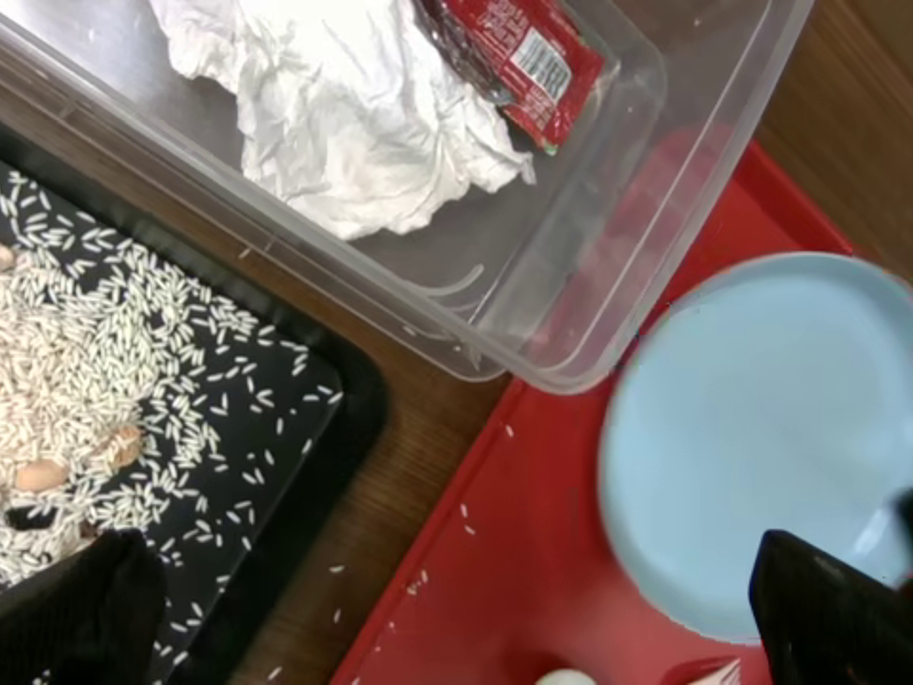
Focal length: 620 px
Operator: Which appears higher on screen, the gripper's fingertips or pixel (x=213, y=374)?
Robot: pixel (x=213, y=374)
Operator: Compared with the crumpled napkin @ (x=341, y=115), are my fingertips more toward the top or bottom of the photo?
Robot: bottom
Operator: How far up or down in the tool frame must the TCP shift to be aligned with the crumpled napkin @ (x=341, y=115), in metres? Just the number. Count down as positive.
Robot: -0.047
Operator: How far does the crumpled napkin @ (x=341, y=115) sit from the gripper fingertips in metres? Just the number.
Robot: 0.197
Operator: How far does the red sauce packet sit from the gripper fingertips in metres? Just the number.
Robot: 0.233
